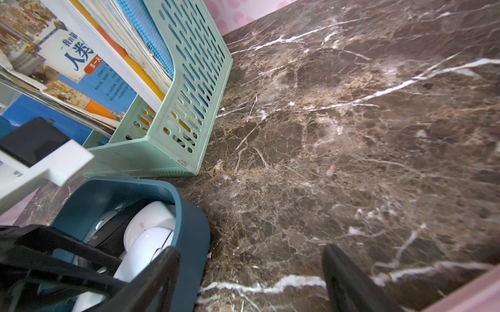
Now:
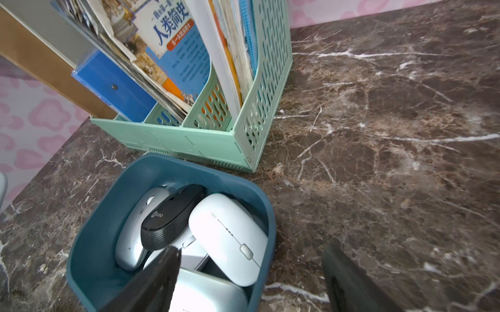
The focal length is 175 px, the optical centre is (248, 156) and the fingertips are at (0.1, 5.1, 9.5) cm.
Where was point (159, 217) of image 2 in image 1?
[94, 239]
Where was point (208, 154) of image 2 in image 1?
[149, 167]
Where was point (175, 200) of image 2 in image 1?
[113, 219]
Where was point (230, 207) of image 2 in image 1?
[159, 213]
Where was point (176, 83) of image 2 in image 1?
[103, 103]
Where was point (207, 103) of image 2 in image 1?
[142, 116]
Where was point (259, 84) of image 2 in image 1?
[181, 86]
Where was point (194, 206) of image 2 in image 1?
[130, 220]
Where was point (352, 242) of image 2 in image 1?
[283, 222]
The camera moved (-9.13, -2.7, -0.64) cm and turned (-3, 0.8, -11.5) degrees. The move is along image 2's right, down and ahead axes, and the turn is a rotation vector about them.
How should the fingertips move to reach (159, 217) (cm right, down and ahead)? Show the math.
Match in image 1: (94, 239)
Lens distortion: small
With the camera's turn undone = (94, 239) rotated by (3, -0.8, 11.5) degrees = (80, 197)
Shift in x = 80 - 159 = -79 px
Pixels from centre = 80 - 248 = -168 px
Depth = (focal length * move right - pixels from centre * move ahead) / shift = (175 * (-9.13) - (-168) * (-0.64)) / (-79) = (-1597.75 - 107.52) / (-79) = -1705.27 / (-79) = 21.6 cm
Right of the camera ~ -10.9 cm
Down from the camera ~ 7.0 cm
From the fingertips = (right, down, depth) - fingertips = (-10.9, 7.0, 21.6) - (0.1, 5.1, 9.5) = (-11.0, 1.9, 12.1) cm
Would the fingertips close on that exact spot? no
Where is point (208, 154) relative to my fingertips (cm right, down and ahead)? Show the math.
Match in image 1: (149, 167)
Lens distortion: small
With the camera's turn undone = (149, 167) rotated by (3, -0.8, 11.5) degrees = (146, 138)
Shift in x = 146 - 208 = -62 px
Pixels from centre = 146 - 248 = -102 px
Depth = (focal length * move right - pixels from centre * move ahead) / shift = (175 * (-9.13) - (-102) * (-0.64)) / (-62) = (-1597.75 - 65.28) / (-62) = -1663.03 / (-62) = 26.8 cm
Right of the camera = (x - centre x) * depth / focal length = (208 - 248) * 26.8 / 175 = -6.1 cm
Down from the camera = (y - centre y) * depth / focal length = (154 - 156) * 26.8 / 175 = -0.3 cm
From the fingertips = (right, down, depth) - fingertips = (-6.1, -0.3, 26.8) - (0.1, 5.1, 9.5) = (-6.2, -5.4, 17.3) cm
Would the fingertips close on that exact spot? no
